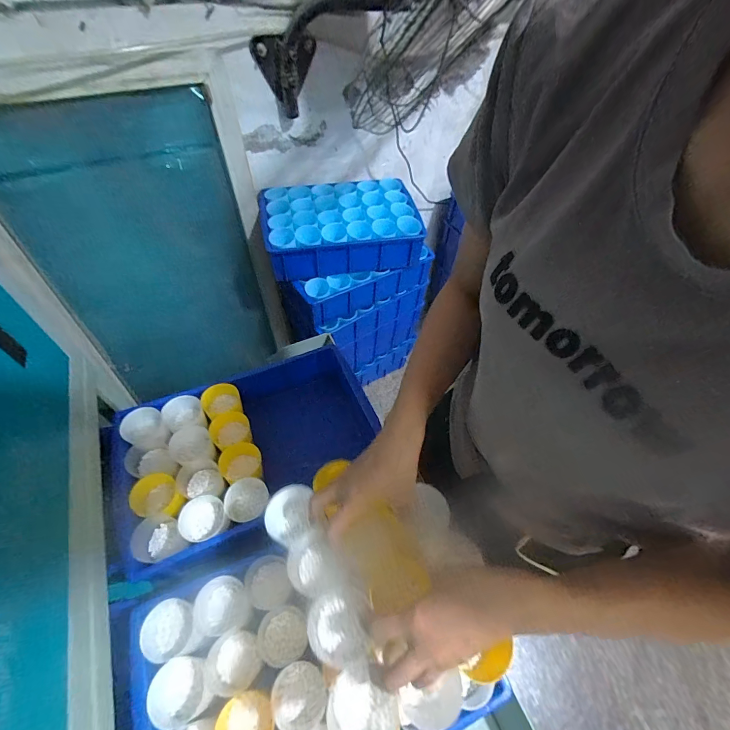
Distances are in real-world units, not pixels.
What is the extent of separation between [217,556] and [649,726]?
4.107 ft

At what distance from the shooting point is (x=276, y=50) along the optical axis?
2.560ft

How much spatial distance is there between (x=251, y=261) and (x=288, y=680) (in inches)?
36.28

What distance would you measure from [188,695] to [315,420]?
42.4 centimetres

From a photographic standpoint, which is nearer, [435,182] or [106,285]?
[106,285]

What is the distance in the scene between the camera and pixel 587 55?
198 mm

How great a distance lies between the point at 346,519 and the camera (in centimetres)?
37.0

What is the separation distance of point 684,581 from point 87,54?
1.15m

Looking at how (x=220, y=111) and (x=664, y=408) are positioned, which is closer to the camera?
(x=664, y=408)

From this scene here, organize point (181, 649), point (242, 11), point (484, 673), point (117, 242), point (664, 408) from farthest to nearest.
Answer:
point (117, 242)
point (242, 11)
point (181, 649)
point (484, 673)
point (664, 408)

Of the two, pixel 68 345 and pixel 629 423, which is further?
pixel 68 345

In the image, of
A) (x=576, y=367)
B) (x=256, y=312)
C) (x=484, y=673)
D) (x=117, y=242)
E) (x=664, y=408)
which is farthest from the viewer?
(x=256, y=312)

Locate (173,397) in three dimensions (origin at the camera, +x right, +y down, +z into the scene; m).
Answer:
(-0.333, 0.056, 0.634)

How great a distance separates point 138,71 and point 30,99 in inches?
8.62

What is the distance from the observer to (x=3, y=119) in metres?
0.71

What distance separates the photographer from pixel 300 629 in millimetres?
482

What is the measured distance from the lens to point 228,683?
1.468ft

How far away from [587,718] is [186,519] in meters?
1.18

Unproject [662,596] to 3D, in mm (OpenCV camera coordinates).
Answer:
(224, 174, 274)

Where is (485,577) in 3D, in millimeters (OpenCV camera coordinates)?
(102, 181, 310)

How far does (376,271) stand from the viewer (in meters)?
0.96

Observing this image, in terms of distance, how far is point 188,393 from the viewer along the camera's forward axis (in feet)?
2.08

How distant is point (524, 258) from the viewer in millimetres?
235
